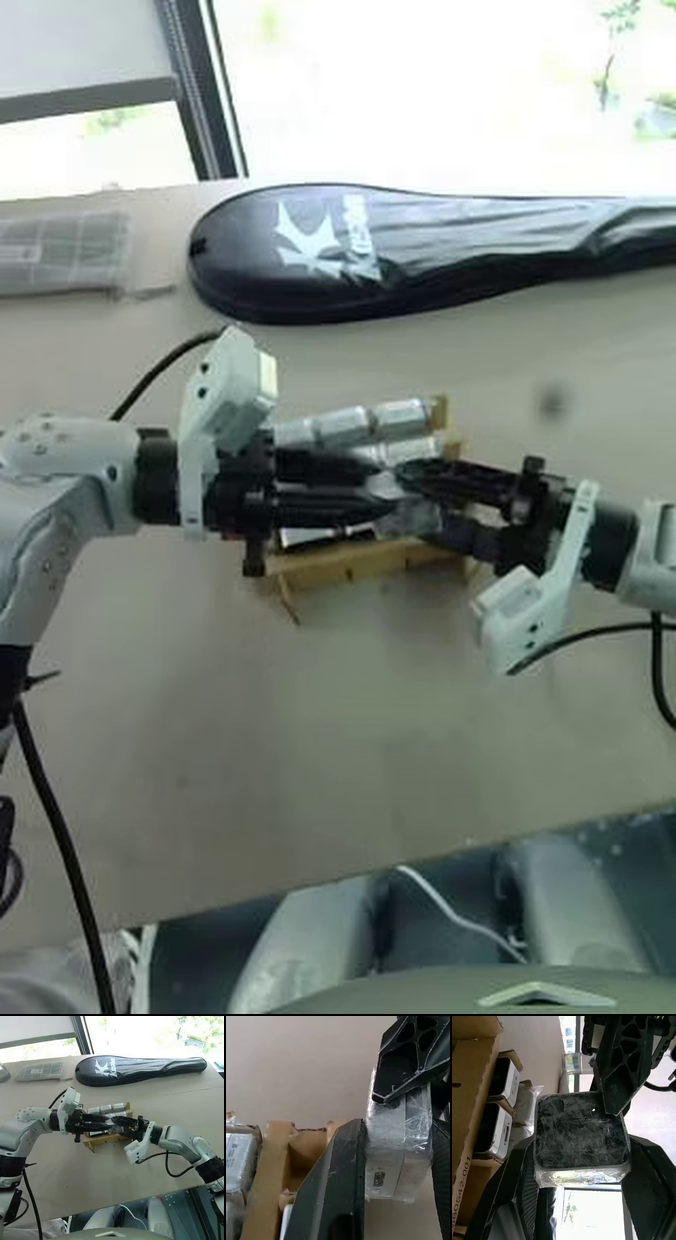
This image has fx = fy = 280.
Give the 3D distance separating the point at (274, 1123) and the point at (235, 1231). Approximately 78 millimetres.
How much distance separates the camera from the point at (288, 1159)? Approximately 197 millimetres.
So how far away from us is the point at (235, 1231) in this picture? Approximately 154 millimetres.
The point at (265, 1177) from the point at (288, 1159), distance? Approximately 22 millimetres.
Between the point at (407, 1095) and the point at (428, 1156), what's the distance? Approximately 24 millimetres.
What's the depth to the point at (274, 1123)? Approximately 208 millimetres.
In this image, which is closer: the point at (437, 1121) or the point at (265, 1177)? The point at (437, 1121).
